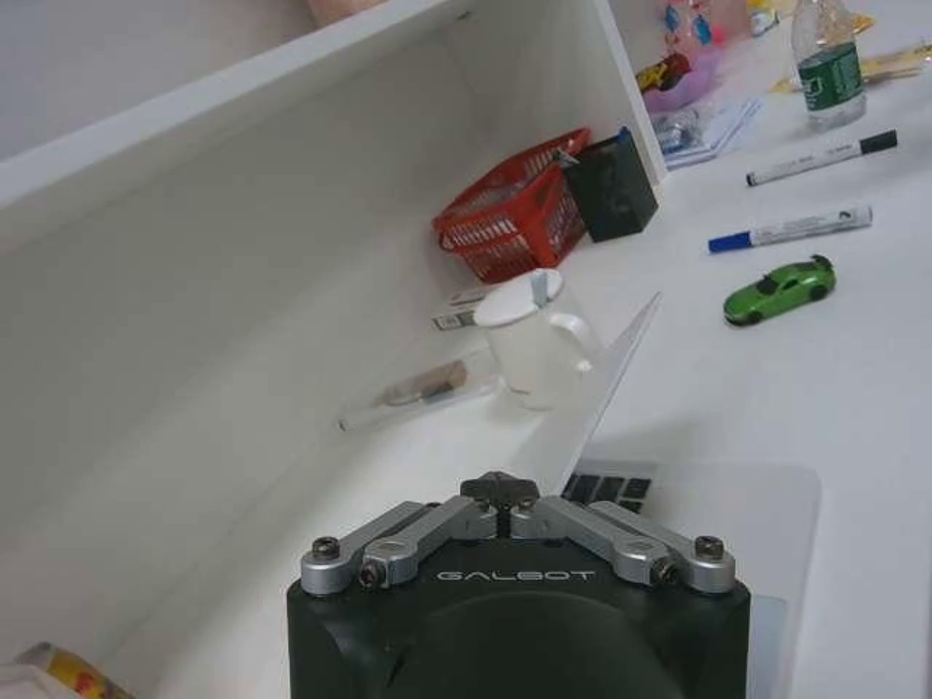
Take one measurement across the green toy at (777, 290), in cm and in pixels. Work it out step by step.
Actual span ≈ 3.3 cm
Endpoints: (771, 272), (785, 310)
Span in pixels = √((785 − 771)² + (310 − 272)²) = 40 px
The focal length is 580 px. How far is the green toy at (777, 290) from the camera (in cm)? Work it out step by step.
Distance from the camera = focal length × actual span / span in pixels = 580 × 3.3 / 40 = 47.9 cm
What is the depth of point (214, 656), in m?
0.44
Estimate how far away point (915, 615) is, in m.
0.24
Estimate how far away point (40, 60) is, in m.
0.51
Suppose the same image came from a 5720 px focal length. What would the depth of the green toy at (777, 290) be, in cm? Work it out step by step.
Distance from the camera = focal length × actual span / span in pixels = 5720 × 3.3 / 40 = 471.9 cm
